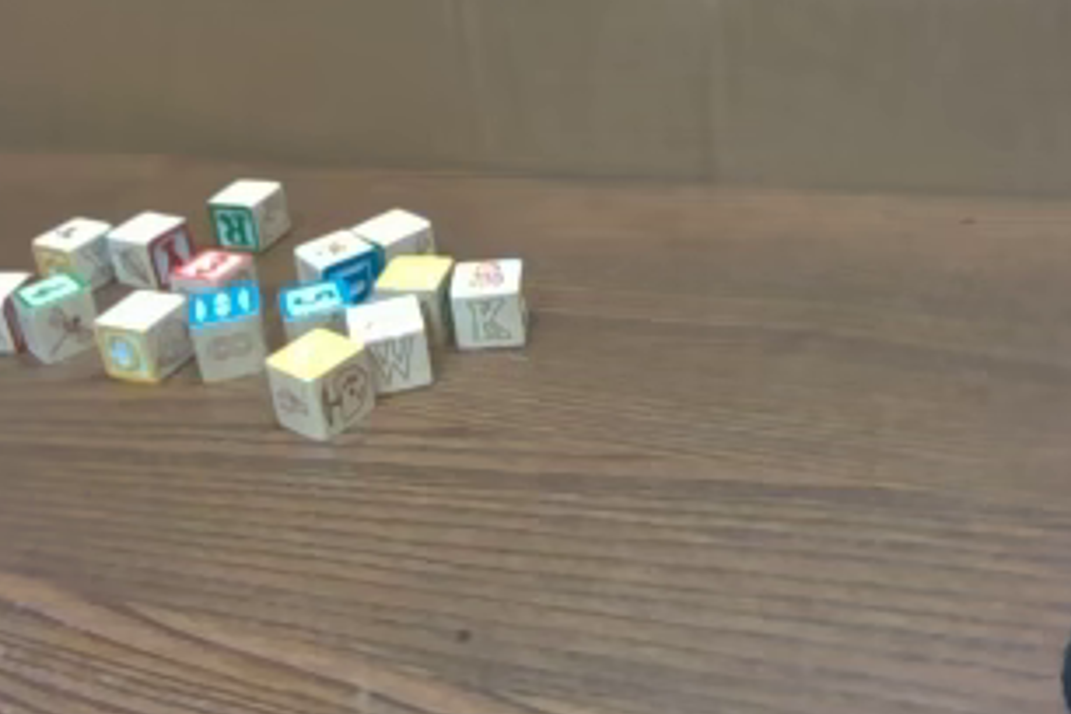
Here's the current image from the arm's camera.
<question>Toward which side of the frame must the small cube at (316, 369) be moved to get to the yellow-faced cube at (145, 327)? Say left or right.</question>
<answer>left</answer>
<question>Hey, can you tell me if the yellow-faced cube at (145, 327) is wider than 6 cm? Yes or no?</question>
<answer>no</answer>
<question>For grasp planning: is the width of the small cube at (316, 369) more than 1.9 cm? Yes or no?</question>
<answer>yes</answer>
